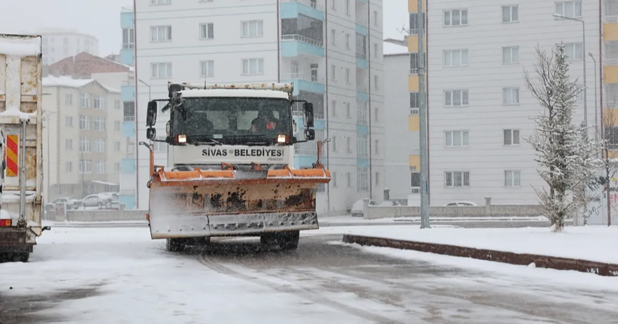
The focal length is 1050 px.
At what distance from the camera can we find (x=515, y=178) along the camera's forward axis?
6581 centimetres

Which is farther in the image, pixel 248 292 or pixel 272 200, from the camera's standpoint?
pixel 272 200

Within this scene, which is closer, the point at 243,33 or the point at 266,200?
the point at 266,200

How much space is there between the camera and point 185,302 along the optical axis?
11250 millimetres

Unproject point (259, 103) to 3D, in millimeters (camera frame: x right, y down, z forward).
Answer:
(-922, -1094, 19469)

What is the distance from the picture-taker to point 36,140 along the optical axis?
16859mm

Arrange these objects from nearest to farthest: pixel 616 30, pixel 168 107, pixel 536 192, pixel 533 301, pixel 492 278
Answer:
1. pixel 533 301
2. pixel 492 278
3. pixel 168 107
4. pixel 536 192
5. pixel 616 30

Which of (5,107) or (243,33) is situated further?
(243,33)

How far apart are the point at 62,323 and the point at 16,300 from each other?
2259 millimetres

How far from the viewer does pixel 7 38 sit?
56.2 feet

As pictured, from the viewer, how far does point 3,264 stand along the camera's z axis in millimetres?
16984

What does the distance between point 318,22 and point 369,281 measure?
205 ft

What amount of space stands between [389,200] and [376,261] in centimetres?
5842

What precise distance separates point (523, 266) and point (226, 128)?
6.26 m

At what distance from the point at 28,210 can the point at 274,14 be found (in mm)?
57101

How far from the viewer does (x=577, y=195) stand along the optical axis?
75.3 feet

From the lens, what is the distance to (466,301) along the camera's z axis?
1109 centimetres

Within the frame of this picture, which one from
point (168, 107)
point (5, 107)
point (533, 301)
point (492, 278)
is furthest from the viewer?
point (168, 107)

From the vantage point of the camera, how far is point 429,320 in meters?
9.59

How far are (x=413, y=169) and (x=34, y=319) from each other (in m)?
61.9

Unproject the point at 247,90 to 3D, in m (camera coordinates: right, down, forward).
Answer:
(-1.16, -1.34, 19.70)

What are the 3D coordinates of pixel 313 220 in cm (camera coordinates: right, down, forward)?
(8, 106, 1908)

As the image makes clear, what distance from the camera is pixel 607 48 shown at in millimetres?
65438
